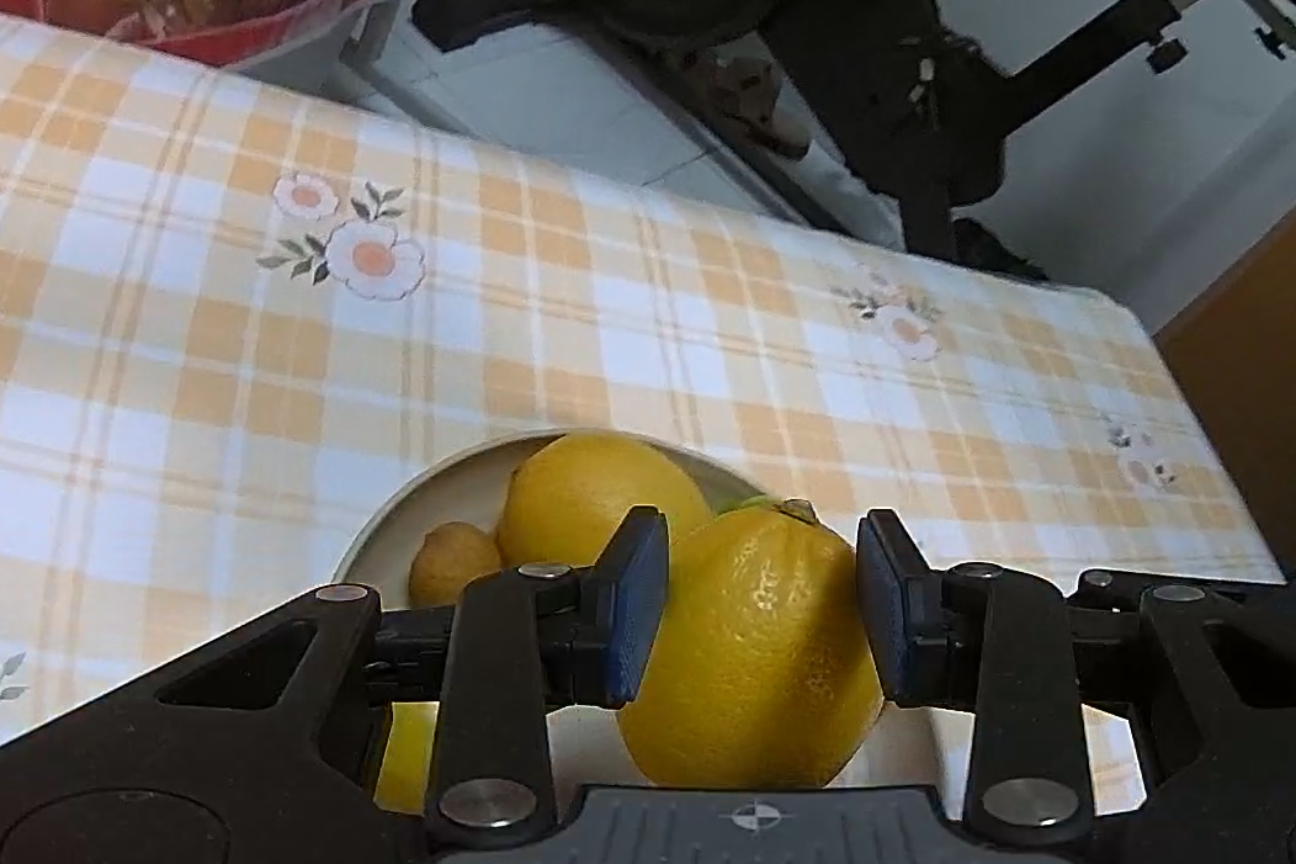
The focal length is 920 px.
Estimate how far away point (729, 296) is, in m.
0.416
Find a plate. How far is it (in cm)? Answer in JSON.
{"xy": [397, 515], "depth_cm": 23.3}
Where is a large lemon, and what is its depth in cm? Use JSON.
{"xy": [754, 663], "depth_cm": 14.6}
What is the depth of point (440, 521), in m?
0.244
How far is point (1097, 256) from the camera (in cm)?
144.4
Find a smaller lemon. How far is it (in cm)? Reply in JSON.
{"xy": [594, 503], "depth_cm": 23.8}
